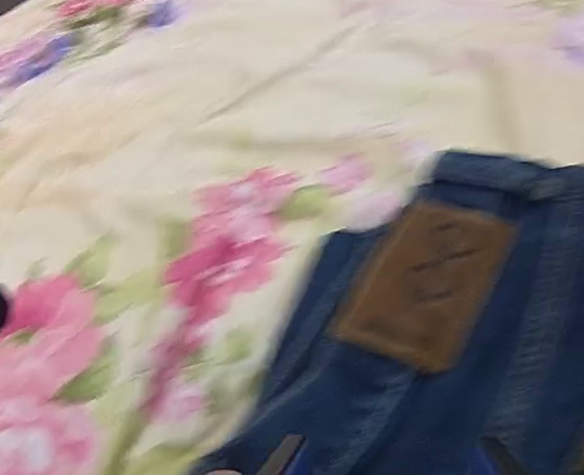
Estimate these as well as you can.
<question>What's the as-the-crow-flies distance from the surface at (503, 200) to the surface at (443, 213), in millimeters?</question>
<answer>27 millimeters</answer>
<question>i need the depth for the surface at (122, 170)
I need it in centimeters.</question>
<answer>48.3 centimeters</answer>
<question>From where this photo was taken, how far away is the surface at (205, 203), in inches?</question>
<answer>16.5 inches</answer>
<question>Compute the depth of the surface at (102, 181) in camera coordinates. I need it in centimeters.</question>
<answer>48.1 centimeters</answer>
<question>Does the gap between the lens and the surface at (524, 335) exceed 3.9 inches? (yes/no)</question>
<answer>yes</answer>
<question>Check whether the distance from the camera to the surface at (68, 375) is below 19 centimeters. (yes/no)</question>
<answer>no</answer>
